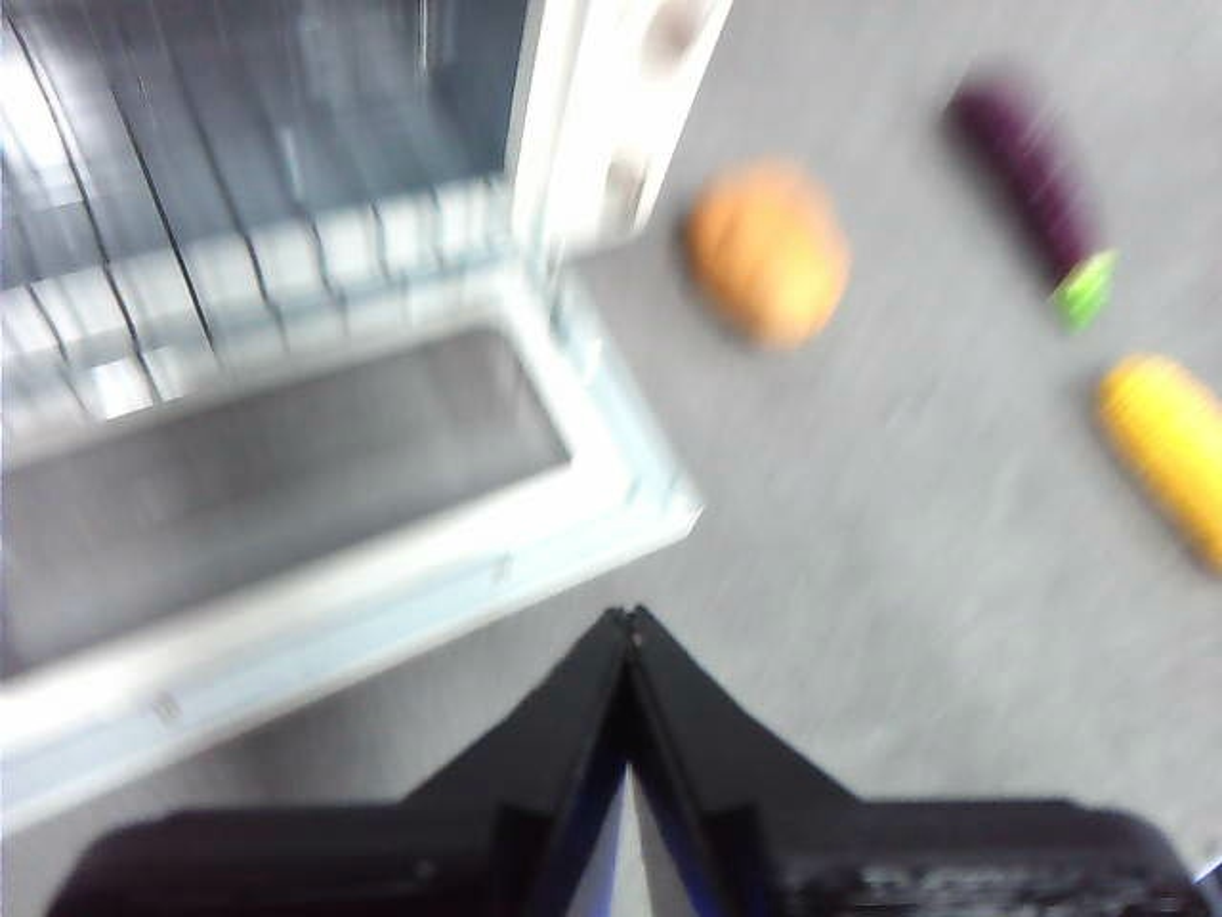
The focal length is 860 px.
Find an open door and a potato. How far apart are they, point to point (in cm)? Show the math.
Open door: at (327, 480), depth ~ 37.9 cm
Potato: at (768, 255), depth ~ 42.0 cm
Gap in the image plane ~ 22.7 cm
Depth gap = 42.0 - 37.9 = 4.1 cm
Straight-line distance = sqrt(gap in the image plane**2 + depth gap**2) = sqrt(22.7**2 + 4.1**2) = 23.1 cm
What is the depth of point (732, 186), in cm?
43.3
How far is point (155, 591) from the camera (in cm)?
34.6
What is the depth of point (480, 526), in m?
0.339
